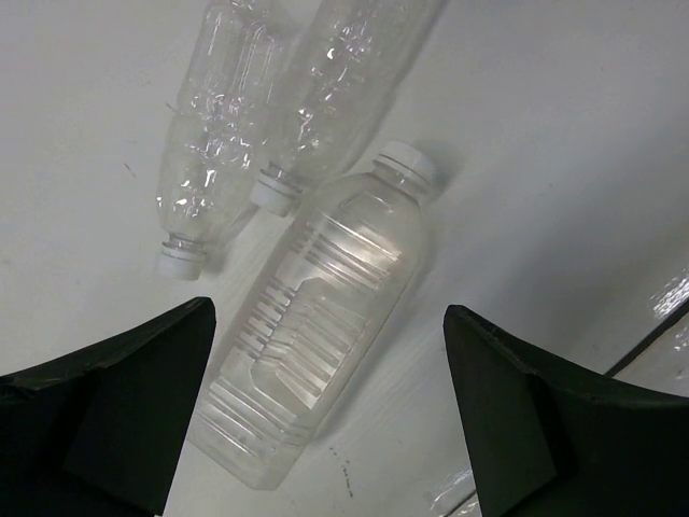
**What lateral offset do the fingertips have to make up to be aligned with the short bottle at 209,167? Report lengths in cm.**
left: 10.0 centimeters

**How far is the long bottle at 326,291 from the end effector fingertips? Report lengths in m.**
approx. 0.096 meters

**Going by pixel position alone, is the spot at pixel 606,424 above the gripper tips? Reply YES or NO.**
NO

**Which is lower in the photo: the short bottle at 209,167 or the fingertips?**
the fingertips

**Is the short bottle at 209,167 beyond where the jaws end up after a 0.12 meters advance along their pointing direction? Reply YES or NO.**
YES

